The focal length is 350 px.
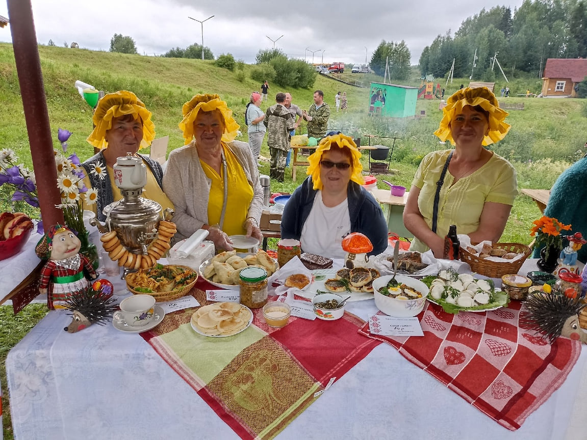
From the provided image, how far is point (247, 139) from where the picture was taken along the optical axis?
54.8 ft

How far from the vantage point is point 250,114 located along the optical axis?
9.99 meters

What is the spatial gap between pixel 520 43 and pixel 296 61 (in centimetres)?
1849

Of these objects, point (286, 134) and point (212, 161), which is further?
point (286, 134)

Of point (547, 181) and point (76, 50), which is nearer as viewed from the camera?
point (547, 181)

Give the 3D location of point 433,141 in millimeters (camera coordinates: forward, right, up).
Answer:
(13477, 5351, 2987)

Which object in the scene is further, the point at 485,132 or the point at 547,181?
the point at 547,181

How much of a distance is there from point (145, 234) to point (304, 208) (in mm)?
1329

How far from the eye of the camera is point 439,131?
118 inches

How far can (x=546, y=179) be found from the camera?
10531 mm

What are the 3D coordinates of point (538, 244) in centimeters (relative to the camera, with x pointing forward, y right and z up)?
(208, 144, -14)

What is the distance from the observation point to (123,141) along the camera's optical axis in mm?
2602

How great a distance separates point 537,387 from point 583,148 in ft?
42.7

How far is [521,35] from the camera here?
505 inches

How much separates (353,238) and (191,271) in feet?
3.04

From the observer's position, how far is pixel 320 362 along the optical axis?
1446 millimetres

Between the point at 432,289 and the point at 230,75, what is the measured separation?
3016 cm

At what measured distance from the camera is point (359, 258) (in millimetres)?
2027

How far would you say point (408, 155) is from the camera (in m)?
12.9

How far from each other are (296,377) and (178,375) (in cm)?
48

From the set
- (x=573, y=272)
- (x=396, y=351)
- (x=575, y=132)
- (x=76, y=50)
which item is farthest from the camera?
(x=76, y=50)

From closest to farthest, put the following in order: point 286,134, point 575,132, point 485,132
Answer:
1. point 485,132
2. point 286,134
3. point 575,132

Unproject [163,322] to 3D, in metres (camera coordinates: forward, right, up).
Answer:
(1.62, -0.59, -0.47)
